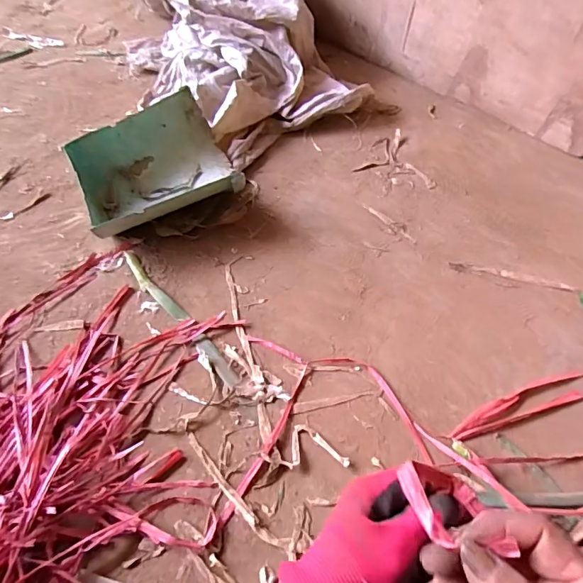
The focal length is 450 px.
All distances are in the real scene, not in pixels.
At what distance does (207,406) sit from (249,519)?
7.95 inches

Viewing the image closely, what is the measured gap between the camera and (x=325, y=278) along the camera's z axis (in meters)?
0.96

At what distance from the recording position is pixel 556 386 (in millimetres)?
792

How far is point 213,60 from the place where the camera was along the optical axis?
1.27 metres

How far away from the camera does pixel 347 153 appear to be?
47.10 inches

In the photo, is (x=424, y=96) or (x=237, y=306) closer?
(x=237, y=306)

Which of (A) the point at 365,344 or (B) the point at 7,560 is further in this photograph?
(A) the point at 365,344

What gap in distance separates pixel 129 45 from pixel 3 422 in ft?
4.25

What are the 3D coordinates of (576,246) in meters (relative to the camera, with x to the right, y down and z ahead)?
(0.634, -0.100, 0.998)

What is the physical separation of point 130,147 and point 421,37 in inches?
34.57

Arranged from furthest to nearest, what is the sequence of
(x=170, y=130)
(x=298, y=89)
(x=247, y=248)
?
(x=298, y=89) → (x=170, y=130) → (x=247, y=248)

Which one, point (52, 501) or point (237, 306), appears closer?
point (52, 501)

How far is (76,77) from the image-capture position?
1.44m

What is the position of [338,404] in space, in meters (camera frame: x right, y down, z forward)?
(0.084, 0.203, 0.804)

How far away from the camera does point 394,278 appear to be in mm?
953

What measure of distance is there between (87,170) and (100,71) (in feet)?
1.89

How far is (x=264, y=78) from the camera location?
1239 millimetres

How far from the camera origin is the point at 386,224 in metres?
1.04

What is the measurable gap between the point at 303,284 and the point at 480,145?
2.143 feet

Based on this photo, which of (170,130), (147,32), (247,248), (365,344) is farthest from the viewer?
(147,32)

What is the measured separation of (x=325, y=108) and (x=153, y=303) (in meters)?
0.71

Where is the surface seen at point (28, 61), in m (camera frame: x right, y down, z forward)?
(-0.891, -0.778, 1.519)

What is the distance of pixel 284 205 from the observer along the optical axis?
109.2cm
